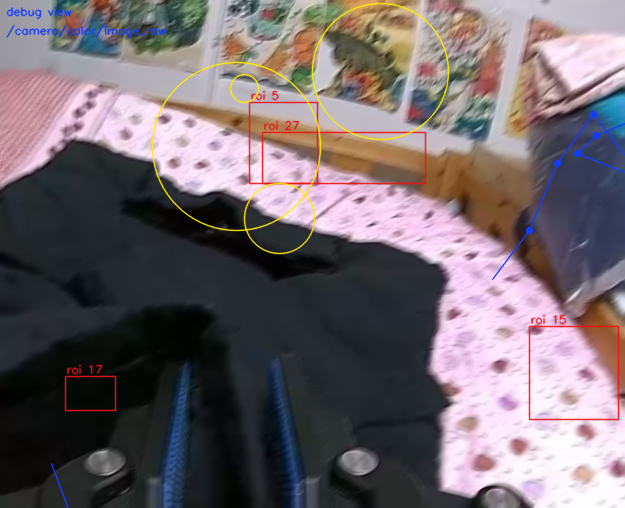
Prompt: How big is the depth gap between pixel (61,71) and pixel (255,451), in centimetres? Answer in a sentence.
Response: Pixel (61,71) is 117.3 cm farther back.

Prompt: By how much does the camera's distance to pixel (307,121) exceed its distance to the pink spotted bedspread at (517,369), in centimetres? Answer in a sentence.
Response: Pixel (307,121) sits 87.7 cm further back.

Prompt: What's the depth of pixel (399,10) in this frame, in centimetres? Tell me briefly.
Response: Roughly 119.0 cm.

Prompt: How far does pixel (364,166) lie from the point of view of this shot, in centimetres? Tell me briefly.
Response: Maybe 131.6 cm.

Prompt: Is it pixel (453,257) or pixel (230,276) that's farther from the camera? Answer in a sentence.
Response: Pixel (453,257) is the farther one.

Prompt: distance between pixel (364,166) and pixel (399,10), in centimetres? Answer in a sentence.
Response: I get 44.8 cm.

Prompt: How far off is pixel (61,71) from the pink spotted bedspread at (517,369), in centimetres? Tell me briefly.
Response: About 142.8 cm, straight-line.

